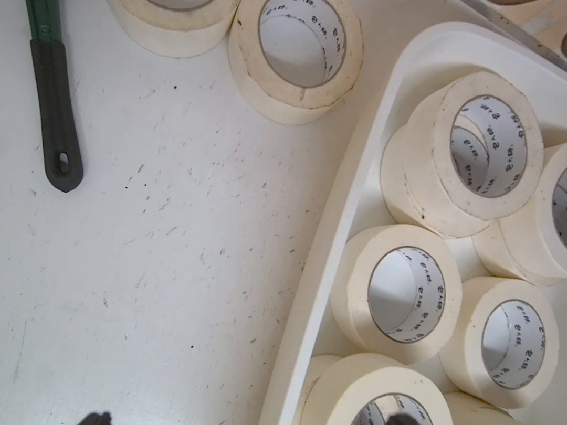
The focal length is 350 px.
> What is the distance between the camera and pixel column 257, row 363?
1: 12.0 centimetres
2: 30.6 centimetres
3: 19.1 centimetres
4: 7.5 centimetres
2
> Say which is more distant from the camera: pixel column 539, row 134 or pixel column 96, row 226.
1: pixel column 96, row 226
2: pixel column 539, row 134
2
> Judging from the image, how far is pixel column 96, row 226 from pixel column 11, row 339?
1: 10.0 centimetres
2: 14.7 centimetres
1
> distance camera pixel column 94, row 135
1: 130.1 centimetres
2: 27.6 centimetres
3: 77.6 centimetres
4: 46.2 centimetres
2
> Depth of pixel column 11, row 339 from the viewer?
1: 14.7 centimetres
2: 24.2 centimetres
2
